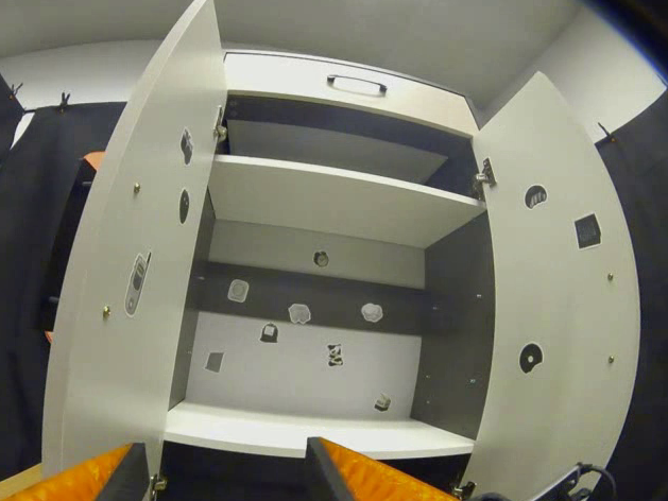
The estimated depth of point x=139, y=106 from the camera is 0.198 metres.
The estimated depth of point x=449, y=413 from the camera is 0.544 metres.
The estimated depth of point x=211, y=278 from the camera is 0.684 metres.
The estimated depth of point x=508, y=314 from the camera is 0.462 metres.
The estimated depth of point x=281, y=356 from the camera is 0.676 metres.
